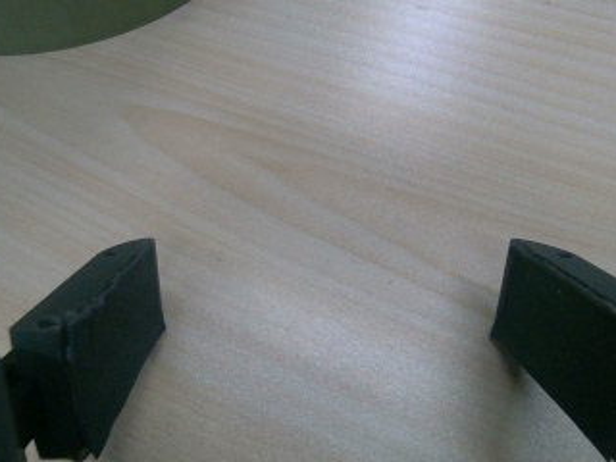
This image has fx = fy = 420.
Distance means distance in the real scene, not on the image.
Q1. how far the spot at [253, 282] from the spot at [62, 66]
A1. Roughly 10.9 cm

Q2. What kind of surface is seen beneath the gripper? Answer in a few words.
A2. A light wood-grain surface

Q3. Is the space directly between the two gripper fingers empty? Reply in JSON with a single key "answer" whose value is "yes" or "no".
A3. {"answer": "yes"}

Q4. Looking at this photo, is the spot at [253, 282] farther from the camera than the spot at [62, 66]? (Y/N)
A4. N

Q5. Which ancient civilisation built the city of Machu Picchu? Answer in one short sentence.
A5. Machu Picchu was built by the Inca civilisation.

Q6. Give me the direct distance from the table at [384, 145] to the spot at [451, 70].
A6. Roughly 4.4 cm

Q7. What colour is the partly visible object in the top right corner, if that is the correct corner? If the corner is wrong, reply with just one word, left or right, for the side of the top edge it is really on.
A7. Left

